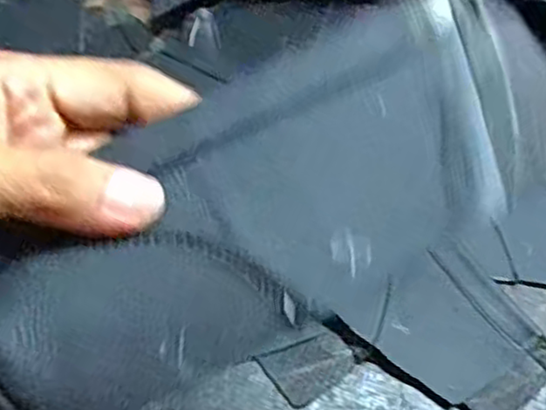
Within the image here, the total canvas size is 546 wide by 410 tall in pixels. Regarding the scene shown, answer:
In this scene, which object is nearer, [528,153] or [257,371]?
[528,153]

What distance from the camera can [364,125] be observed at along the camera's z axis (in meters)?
0.202

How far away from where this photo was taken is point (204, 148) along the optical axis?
212mm

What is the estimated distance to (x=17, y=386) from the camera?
7.66 inches

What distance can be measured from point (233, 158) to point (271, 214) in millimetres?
22

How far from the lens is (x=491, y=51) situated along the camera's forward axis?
202 mm

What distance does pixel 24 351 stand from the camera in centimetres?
19.6

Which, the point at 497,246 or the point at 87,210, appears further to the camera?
the point at 497,246

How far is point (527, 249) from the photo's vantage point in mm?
425

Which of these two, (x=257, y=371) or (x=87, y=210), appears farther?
(x=257, y=371)

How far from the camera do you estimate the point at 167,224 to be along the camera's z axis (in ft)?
0.666

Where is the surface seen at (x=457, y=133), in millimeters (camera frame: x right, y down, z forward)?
(52, -20, 192)

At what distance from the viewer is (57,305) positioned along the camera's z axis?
20.0 cm

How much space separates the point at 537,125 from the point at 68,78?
0.141m

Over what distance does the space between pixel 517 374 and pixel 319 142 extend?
248 millimetres

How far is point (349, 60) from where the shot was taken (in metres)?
0.210

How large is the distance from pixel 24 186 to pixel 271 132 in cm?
7.0

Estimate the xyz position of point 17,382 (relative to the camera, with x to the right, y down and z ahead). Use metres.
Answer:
(-0.071, 0.050, 0.195)

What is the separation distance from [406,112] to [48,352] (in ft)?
0.400

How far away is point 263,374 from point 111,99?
0.700ft

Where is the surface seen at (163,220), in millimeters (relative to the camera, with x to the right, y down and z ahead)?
(-31, 5, 203)
